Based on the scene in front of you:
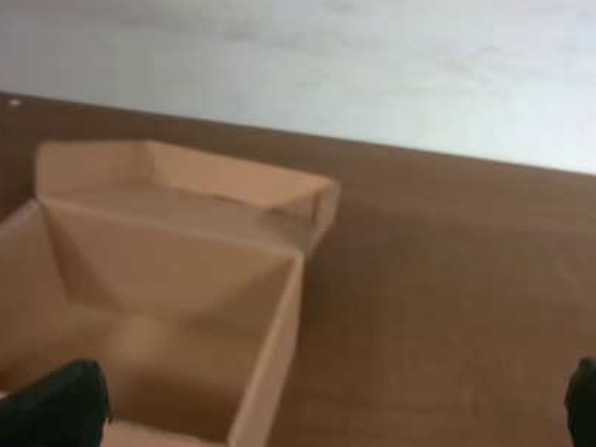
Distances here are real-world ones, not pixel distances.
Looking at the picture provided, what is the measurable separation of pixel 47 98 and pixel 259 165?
16.13 inches

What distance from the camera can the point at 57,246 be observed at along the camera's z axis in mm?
366

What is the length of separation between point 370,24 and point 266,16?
123mm

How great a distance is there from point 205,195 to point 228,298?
139 millimetres

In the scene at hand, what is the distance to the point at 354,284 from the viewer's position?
0.43 metres

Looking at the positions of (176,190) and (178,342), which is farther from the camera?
(176,190)

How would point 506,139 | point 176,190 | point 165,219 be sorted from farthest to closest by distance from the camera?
point 506,139 > point 176,190 > point 165,219

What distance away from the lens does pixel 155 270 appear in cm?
35.6

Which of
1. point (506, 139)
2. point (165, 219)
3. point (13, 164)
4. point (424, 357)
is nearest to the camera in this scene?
point (165, 219)

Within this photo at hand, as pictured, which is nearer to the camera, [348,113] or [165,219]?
[165,219]

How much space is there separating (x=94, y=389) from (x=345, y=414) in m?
0.27

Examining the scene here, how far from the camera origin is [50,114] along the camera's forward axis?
25.54 inches

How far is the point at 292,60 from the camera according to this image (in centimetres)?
59.2

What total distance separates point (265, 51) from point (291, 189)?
238 mm

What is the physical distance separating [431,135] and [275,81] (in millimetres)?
218

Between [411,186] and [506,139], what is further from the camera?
[506,139]

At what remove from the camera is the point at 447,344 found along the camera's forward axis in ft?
1.26

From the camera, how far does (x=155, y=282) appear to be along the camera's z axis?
0.36 metres

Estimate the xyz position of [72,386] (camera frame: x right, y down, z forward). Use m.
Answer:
(-0.040, 0.029, 0.089)

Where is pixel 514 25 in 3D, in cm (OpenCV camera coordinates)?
(24.9, -22.7, 51.6)

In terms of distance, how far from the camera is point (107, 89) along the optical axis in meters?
0.66

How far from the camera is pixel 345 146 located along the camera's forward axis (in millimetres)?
625

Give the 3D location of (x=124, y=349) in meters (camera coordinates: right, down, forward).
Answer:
(-0.128, 0.094, 0.370)
